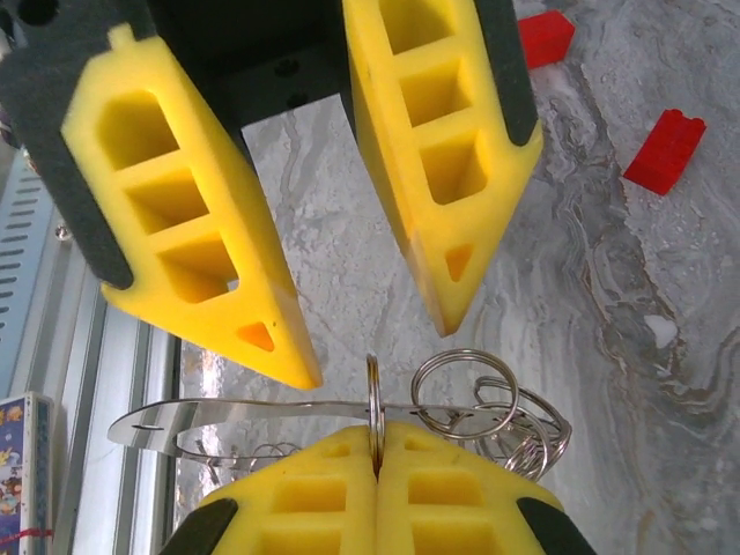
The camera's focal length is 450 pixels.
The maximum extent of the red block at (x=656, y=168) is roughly 60 mm.
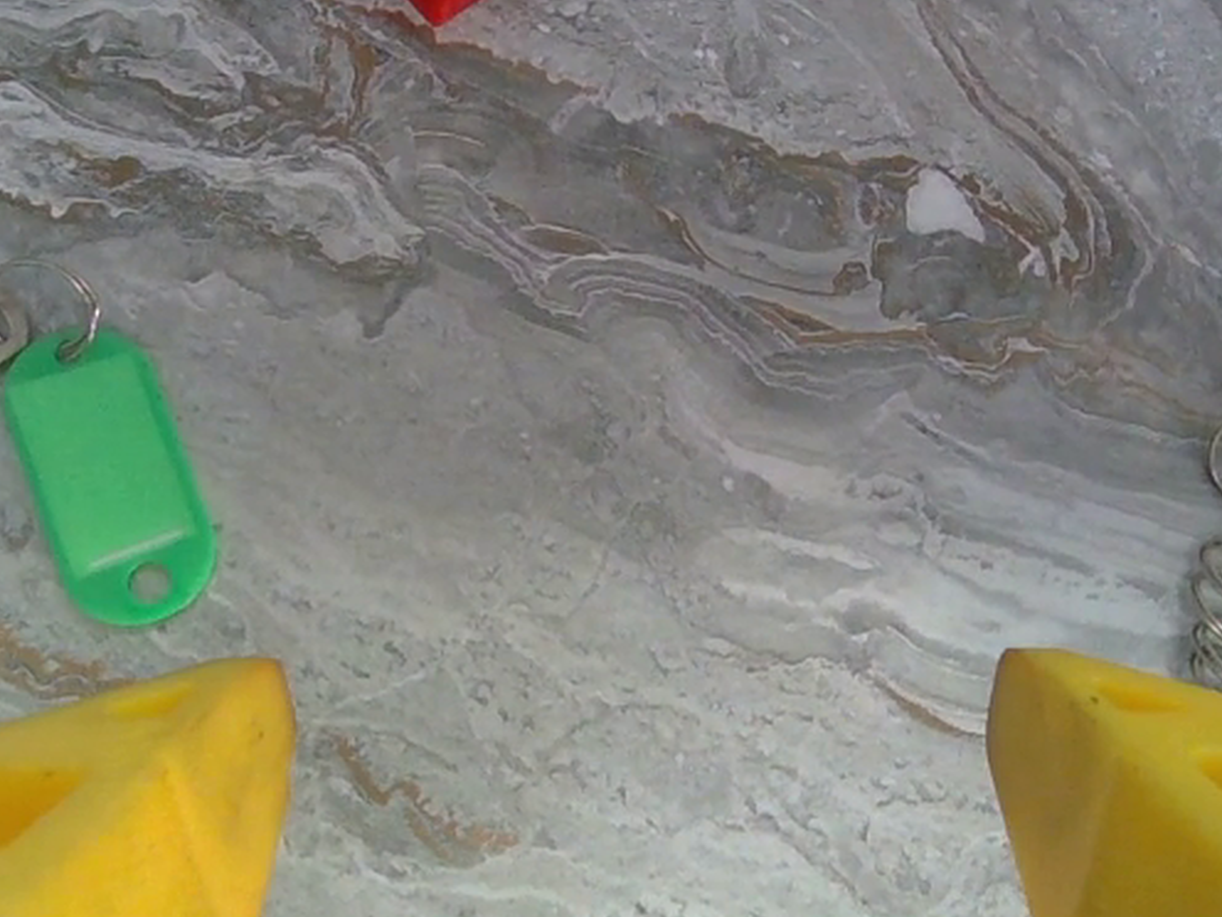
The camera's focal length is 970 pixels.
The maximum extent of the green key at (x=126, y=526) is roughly 49 mm.
